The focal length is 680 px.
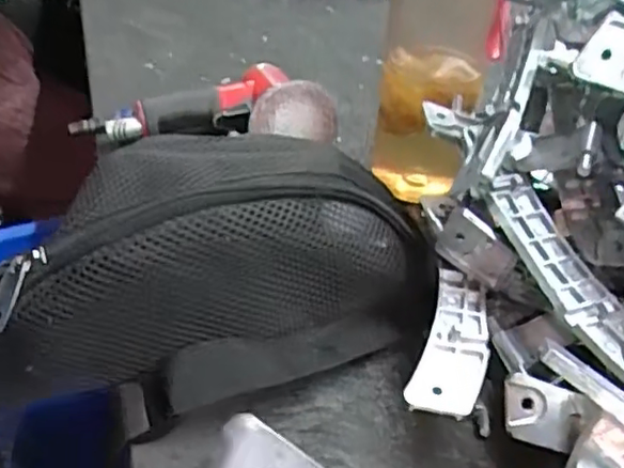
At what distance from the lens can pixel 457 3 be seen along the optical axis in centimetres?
42.6

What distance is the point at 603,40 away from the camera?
29.2 cm

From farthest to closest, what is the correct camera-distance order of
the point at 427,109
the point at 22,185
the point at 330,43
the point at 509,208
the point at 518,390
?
the point at 22,185 → the point at 330,43 → the point at 427,109 → the point at 509,208 → the point at 518,390

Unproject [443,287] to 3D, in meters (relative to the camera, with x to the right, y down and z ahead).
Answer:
(0.069, 0.028, 0.357)

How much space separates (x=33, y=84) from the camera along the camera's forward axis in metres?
0.981

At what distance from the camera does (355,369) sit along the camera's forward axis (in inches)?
14.33

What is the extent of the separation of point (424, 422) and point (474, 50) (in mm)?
262

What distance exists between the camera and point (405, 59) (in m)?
0.467

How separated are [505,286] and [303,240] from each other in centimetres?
10.8

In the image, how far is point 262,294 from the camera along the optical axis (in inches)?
14.08

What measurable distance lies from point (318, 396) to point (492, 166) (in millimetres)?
145

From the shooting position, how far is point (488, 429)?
1.126 ft

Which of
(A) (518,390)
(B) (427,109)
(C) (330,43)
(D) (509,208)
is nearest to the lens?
(A) (518,390)

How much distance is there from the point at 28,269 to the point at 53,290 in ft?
0.051

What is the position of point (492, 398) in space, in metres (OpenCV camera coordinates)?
(0.092, 0.084, 0.349)

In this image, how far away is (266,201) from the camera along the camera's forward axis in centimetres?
33.6

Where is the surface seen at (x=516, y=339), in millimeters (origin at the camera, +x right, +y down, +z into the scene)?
(101, 52, 337)

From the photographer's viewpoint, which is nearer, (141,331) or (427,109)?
(141,331)

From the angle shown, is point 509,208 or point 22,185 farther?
point 22,185

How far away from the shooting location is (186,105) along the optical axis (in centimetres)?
55.0

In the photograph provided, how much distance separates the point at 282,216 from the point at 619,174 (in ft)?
0.563

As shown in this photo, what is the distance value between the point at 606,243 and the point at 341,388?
0.510ft

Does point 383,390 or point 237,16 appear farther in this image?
point 237,16
